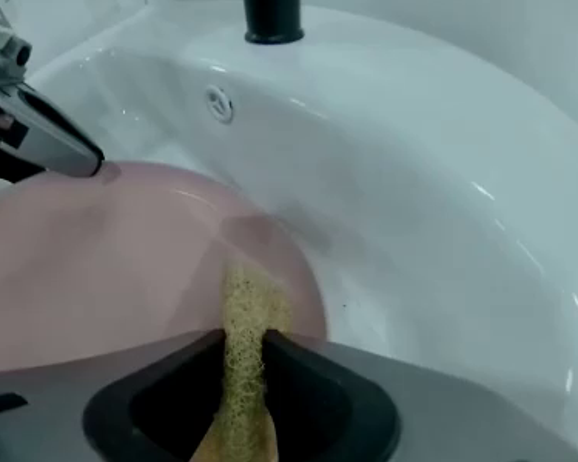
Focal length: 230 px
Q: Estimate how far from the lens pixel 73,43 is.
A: About 21.8 centimeters.
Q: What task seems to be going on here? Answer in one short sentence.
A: A plate is being scrubbed in a sink.
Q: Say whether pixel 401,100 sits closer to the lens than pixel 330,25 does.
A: Yes.
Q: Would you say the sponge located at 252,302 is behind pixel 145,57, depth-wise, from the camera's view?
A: No.
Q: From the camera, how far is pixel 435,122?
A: About 9.6 centimeters.
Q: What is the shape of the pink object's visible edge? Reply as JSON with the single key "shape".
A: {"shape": "curved"}
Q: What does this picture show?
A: A gripper holds a yellowish sponge against a pink plate in a white sink, while another gripper is at the plate's edge on the left.
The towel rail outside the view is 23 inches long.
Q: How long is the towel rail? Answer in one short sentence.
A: The towel rail is 23 inches long.
